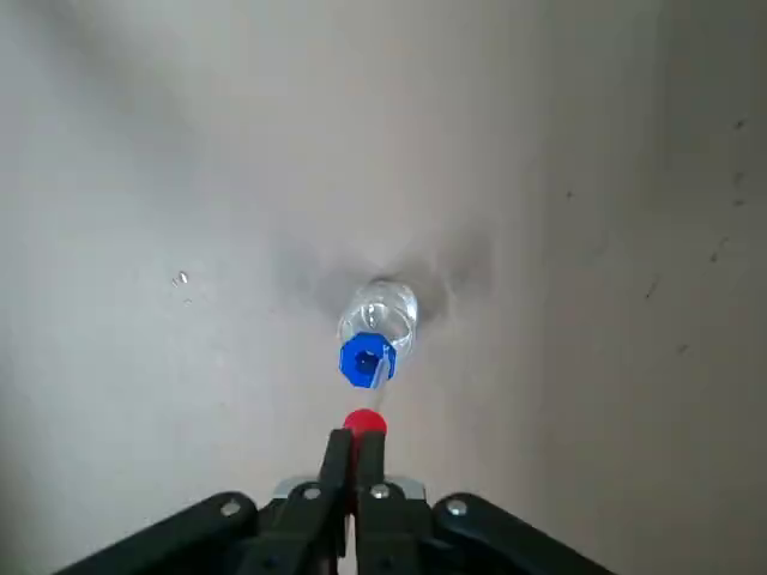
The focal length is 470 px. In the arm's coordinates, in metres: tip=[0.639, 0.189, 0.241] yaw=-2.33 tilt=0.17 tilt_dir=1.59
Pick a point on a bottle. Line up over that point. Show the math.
Bottle: pixel (376, 326)
Going straight down, the gripper lands at: (407, 301)
Gap right in the image ≈ -0.016 m
Gap up in the image ≈ -0.005 m
Image right, in the arm's axes = (cos(yaw), sin(yaw)) = (cos(-2.33), sin(-2.33)) = (-0.688, -0.725)
Image up, in the arm's axes = (-sin(yaw), cos(yaw)) = (0.725, -0.688)
Move = gap right × image right + gap up × image up = -0.016 × (-0.688, -0.725) + (-0.005) × (0.725, -0.688) = (0.007, 0.015) m
New position = tip + move = (0.639, 0.189) + (0.007, 0.015) = (0.646, 0.204) m
Distance to move = √(0.007² + 0.015²) = 0.017 m
Lined up to begin with (within 0.02 m)? 0.017 < 0.02, so yes
